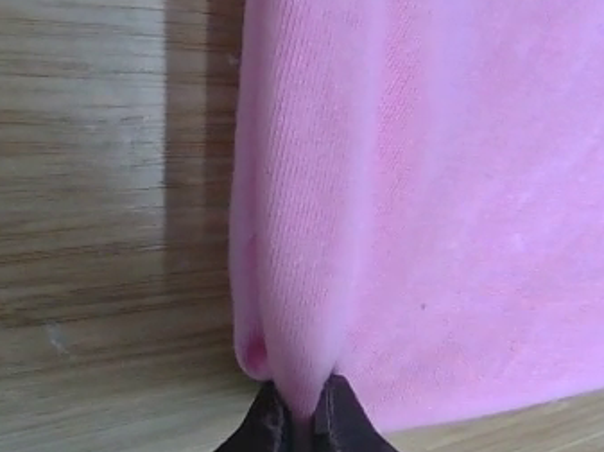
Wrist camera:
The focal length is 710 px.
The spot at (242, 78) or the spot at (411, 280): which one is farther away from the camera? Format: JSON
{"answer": "spot at (411, 280)"}

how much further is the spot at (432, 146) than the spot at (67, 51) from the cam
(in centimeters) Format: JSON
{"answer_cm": 3.4}

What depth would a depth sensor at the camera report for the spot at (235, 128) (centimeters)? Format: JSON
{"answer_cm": 12.1}

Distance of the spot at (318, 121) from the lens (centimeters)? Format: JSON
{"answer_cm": 11.9}

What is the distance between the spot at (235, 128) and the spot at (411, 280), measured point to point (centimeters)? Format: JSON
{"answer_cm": 5.1}

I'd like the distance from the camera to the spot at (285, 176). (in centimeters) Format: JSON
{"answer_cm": 12.0}

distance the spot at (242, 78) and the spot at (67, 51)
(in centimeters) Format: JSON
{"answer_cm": 2.7}

